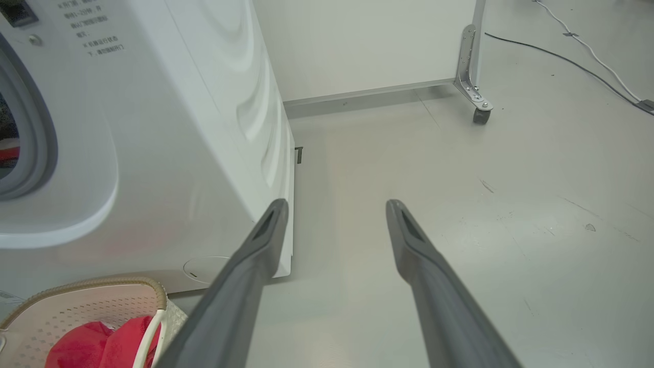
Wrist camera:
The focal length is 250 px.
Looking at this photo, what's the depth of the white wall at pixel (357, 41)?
around 70.0 cm

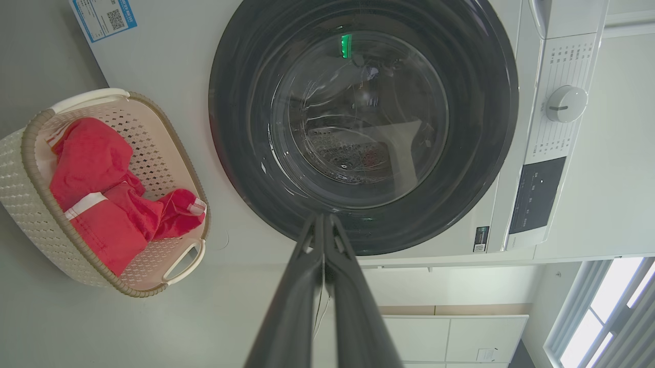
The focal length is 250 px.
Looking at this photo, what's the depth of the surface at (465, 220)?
around 41.9 cm

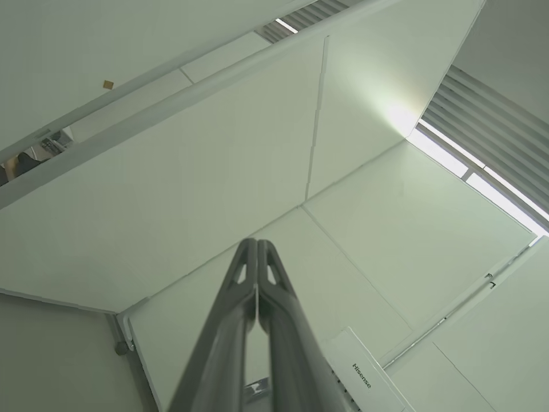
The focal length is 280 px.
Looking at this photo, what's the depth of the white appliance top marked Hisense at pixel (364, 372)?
around 50.6 cm

